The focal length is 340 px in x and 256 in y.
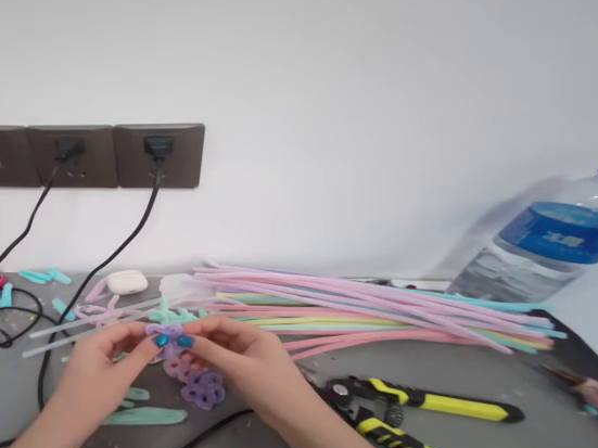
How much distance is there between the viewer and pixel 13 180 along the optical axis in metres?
0.276

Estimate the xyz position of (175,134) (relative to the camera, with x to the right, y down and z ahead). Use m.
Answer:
(-0.105, -0.110, 0.305)

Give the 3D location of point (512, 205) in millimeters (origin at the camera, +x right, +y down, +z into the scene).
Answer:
(189, -20, 470)

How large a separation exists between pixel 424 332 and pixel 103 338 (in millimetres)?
319

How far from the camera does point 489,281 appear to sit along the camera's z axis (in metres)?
0.505

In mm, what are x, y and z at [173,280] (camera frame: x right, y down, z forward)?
(-146, 94, 409)

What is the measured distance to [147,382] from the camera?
0.933 ft

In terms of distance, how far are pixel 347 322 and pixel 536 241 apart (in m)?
0.192

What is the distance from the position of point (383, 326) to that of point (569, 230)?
0.182 meters

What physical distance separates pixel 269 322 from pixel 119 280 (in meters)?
0.186

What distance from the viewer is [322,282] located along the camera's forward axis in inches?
16.64

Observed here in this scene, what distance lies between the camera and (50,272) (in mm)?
378

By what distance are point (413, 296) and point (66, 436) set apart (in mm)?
361

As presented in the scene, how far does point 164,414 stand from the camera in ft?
0.864

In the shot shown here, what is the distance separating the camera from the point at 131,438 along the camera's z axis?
0.240 meters

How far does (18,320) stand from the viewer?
11.73 inches

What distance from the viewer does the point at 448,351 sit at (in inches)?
17.21
